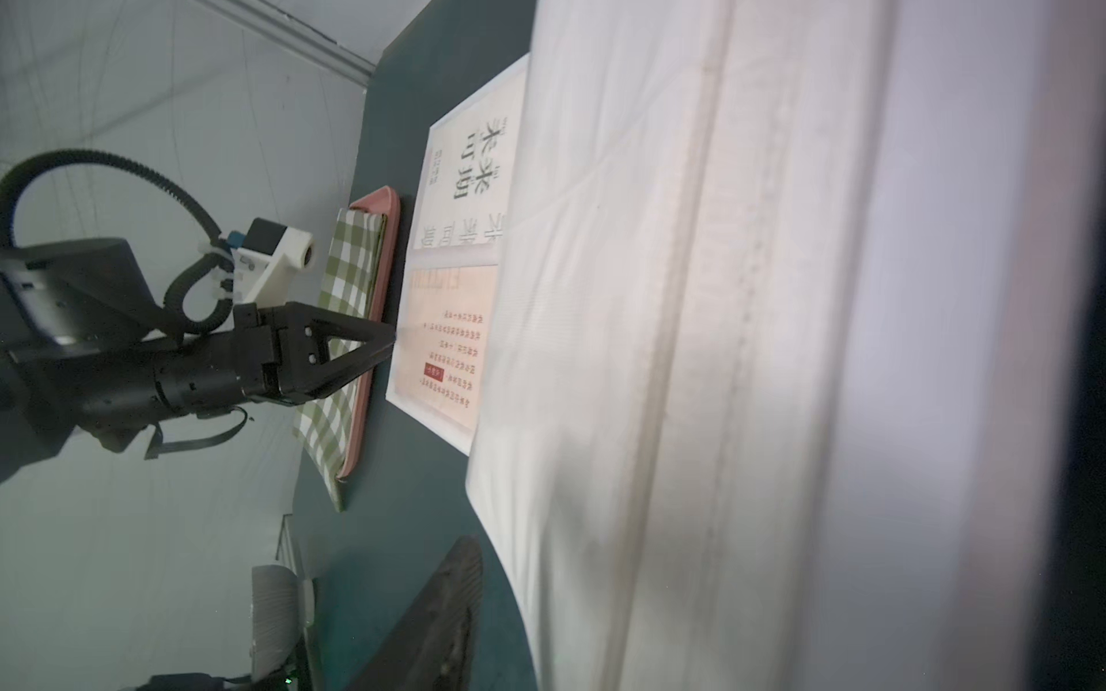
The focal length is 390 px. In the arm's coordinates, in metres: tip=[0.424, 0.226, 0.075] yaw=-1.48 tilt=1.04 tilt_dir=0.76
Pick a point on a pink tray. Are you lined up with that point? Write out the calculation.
Pink tray: at (388, 240)
Going straight down, the gripper lands at: (664, 537)
Gap right in the picture ≈ -0.307 m
Gap up in the picture ≈ 0.225 m
Picture right, in the arm's axes = (cos(yaw), sin(yaw)) = (cos(-1.48), sin(-1.48)) = (0.091, -0.996)
Picture up, in the arm's axes = (-sin(yaw), cos(yaw)) = (0.996, 0.091)
Move = gap right * picture right + gap up * picture up = -0.307 * (0.091, -0.996) + 0.225 * (0.996, 0.091) = (0.196, 0.326) m
Goal = tip + move = (0.424, 0.226) + (0.196, 0.326) = (0.620, 0.552) m
Distance to move = sqrt(0.196^2 + 0.326^2) = 0.380 m
Lined up (within 0.02 m)? 0.380 >= 0.02, so no
